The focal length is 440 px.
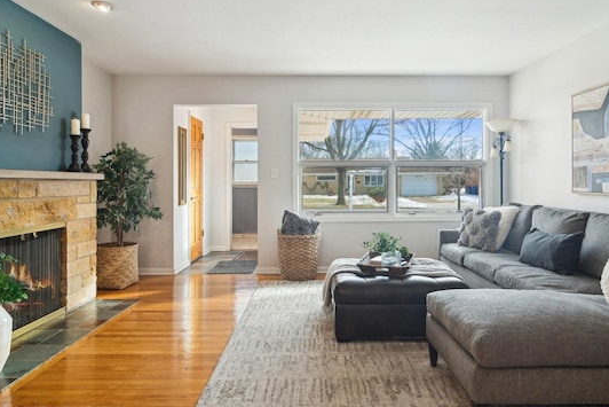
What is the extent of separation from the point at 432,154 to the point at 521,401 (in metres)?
3.92

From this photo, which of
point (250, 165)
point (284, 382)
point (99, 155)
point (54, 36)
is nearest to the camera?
point (284, 382)

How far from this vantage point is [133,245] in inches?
194

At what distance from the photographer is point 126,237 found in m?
5.46

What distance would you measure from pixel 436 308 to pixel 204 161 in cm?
522

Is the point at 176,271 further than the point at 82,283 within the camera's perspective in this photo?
Yes

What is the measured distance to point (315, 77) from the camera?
5.31 metres

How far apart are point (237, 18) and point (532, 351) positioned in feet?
10.0

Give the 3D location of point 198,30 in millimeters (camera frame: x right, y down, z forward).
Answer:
(-898, -1473, 3752)

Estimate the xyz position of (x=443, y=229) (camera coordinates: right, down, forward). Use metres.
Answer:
(1.63, 0.31, 5.06)

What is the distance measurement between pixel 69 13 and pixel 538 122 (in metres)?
4.51

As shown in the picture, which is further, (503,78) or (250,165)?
(250,165)

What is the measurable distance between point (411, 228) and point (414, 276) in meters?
2.31

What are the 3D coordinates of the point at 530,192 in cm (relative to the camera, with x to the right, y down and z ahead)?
(253, -13, 478)

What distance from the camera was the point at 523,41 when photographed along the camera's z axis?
13.0ft

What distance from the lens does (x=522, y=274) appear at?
121 inches

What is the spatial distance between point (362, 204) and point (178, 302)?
2.48 m

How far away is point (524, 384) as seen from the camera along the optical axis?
1.82 m

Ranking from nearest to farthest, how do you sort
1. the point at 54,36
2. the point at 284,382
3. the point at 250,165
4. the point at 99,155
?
the point at 284,382 < the point at 54,36 < the point at 99,155 < the point at 250,165

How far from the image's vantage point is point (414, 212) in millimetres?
5445

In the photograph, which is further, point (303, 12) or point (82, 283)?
point (82, 283)

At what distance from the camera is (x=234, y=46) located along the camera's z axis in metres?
4.16

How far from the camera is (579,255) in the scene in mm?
3097
